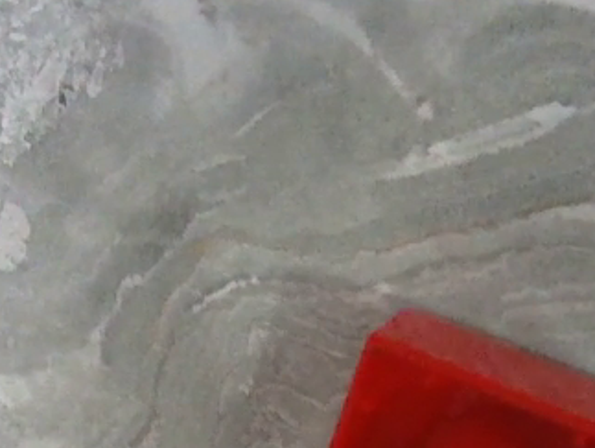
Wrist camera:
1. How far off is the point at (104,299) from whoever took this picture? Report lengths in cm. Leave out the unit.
11.2
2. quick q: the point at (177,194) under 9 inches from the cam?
Yes
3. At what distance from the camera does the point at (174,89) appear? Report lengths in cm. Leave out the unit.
10.6
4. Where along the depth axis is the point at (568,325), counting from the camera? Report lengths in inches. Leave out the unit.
3.5
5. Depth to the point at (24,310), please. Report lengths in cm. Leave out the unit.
11.7
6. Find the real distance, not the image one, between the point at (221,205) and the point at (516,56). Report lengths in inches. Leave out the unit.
1.8
